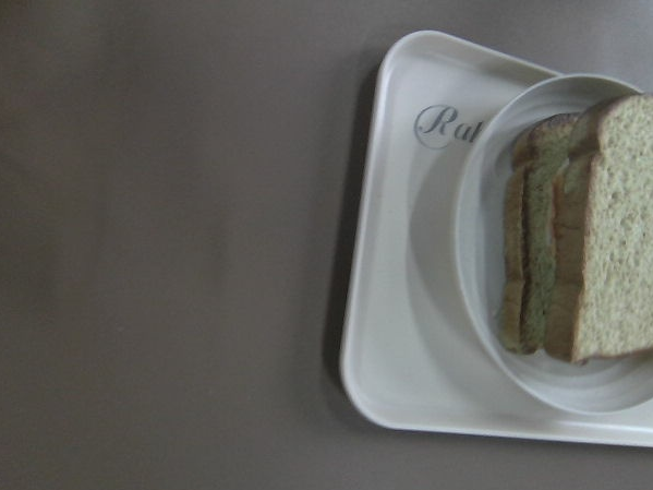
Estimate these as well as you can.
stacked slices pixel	(597, 234)
